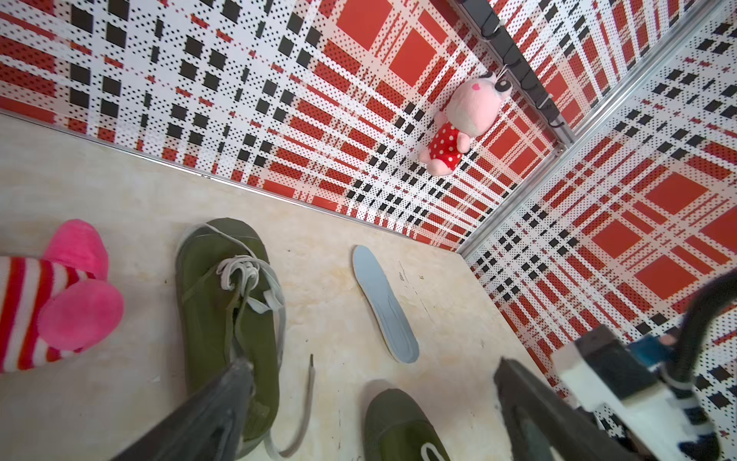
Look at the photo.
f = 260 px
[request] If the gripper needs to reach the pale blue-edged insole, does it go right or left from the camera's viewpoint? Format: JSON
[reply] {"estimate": "right"}
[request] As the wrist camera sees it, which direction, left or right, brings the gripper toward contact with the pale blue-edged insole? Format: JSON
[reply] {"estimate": "right"}
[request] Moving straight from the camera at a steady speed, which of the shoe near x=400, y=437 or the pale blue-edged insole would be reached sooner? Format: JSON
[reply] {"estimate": "the shoe"}
